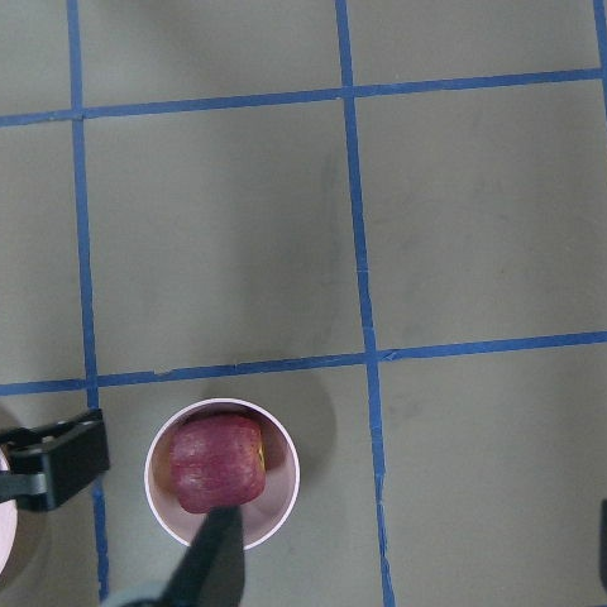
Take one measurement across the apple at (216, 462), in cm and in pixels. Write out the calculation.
Physical size ≈ 6.9 cm
Endpoints: (171, 468), (263, 457)
Size in pixels = sqrt((263 - 171)^2 + (468 - 457)^2) = 93 px
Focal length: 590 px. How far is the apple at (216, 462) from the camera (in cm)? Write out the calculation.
Depth = focal length * physical size / size in pixels = 590 * 6.9 / 93 = 43.8 cm
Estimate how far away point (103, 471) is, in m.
0.311
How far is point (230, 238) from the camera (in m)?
0.518
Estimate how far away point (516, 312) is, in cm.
52.0
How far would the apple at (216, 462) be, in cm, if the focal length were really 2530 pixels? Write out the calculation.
Depth = focal length * physical size / size in pixels = 2530 * 6.9 / 93 = 187.7 cm
